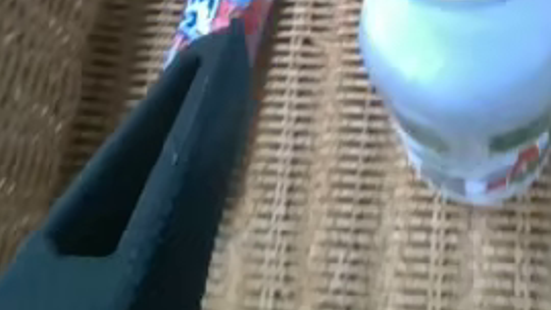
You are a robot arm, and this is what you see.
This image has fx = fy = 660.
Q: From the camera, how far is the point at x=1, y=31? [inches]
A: I'd say 9.5 inches.
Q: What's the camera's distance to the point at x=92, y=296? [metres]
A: Roughly 0.081 metres from the viewpoint.
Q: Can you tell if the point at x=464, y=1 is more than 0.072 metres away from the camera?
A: Yes
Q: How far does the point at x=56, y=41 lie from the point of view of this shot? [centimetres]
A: 26.8 centimetres from the camera.
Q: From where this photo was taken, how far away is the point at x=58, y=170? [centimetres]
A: 27.5 centimetres.
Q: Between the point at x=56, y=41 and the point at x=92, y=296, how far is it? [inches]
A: Somewhere around 8.1 inches.
